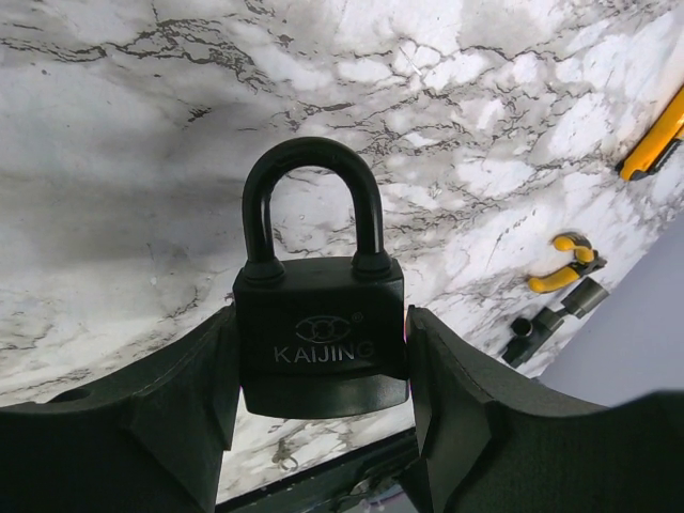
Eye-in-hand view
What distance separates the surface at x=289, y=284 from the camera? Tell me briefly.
Approximately 123 millimetres.
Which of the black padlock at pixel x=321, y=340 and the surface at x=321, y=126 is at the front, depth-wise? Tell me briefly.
Looks like the black padlock at pixel x=321, y=340.
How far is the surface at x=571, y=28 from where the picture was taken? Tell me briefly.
Maybe 203 millimetres.
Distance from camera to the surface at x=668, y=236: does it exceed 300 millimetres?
Yep
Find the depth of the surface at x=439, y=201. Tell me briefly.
Close to 231 millimetres.
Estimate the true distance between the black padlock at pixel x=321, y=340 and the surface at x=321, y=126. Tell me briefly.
Close to 82 millimetres.
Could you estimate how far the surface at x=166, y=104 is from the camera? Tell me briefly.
Depth: 125 millimetres.
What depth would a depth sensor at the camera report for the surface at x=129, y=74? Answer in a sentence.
It's roughly 115 millimetres from the lens.
